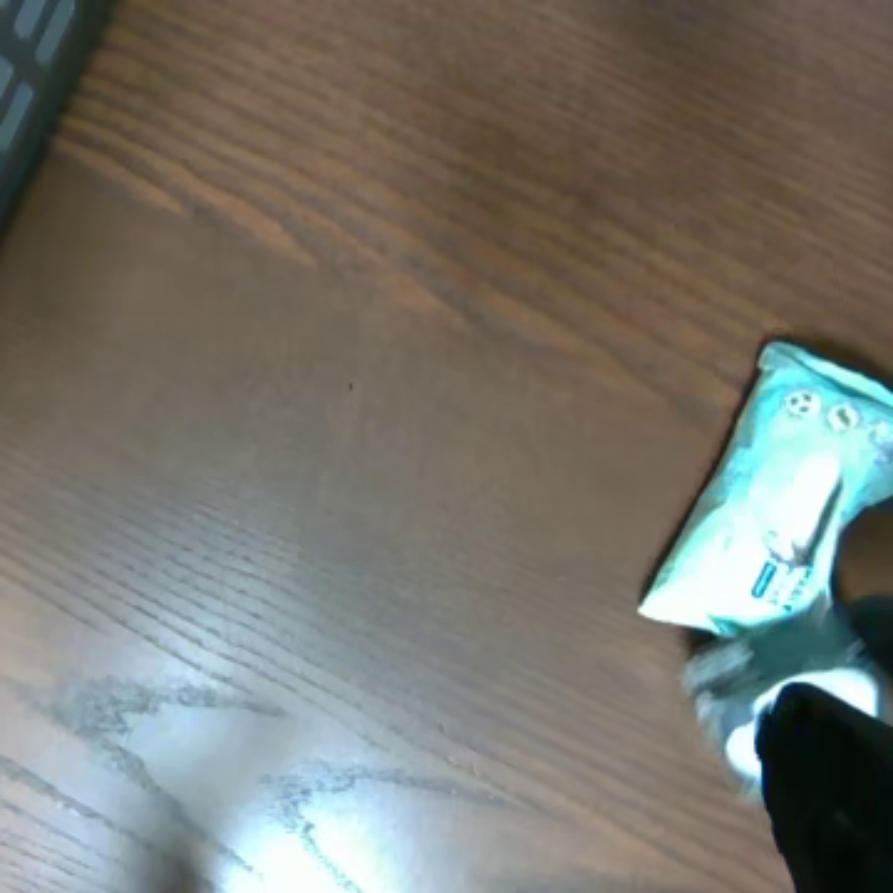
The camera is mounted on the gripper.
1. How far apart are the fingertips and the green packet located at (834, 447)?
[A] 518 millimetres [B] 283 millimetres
[B] 283 millimetres
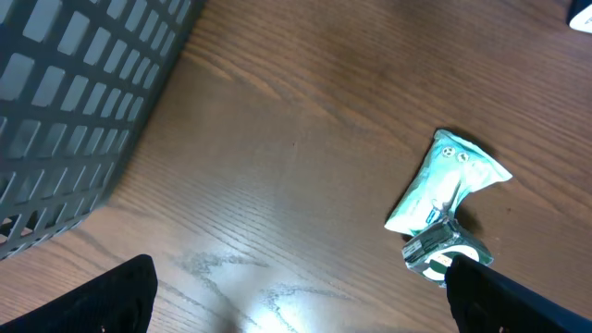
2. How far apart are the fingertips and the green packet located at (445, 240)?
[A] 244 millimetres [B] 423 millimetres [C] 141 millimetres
[A] 244 millimetres
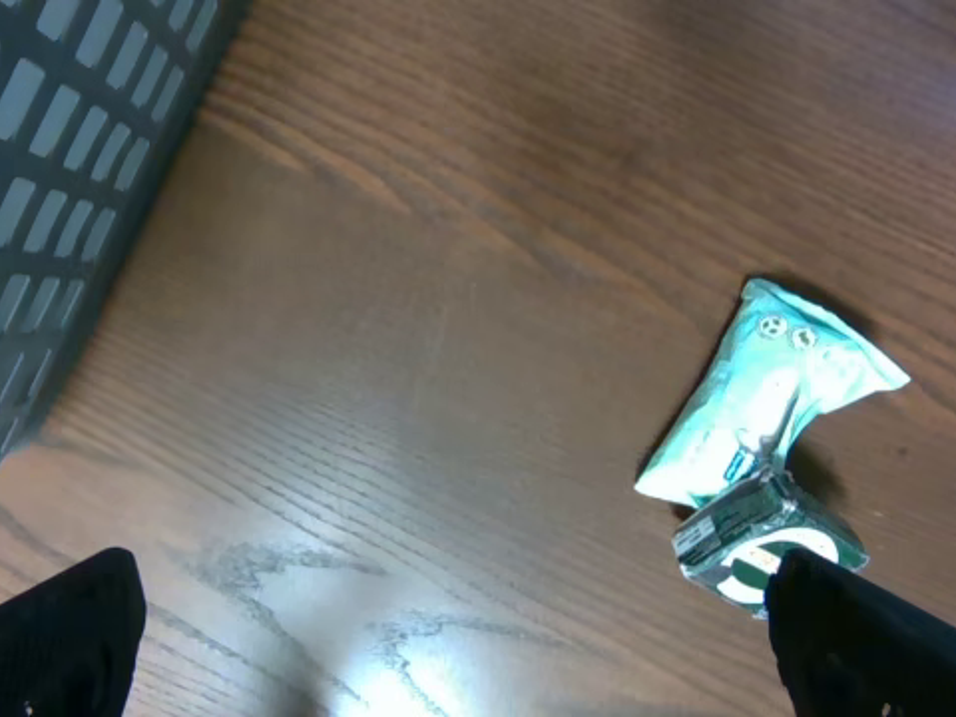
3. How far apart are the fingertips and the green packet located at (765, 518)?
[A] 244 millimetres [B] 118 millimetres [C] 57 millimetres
[A] 244 millimetres
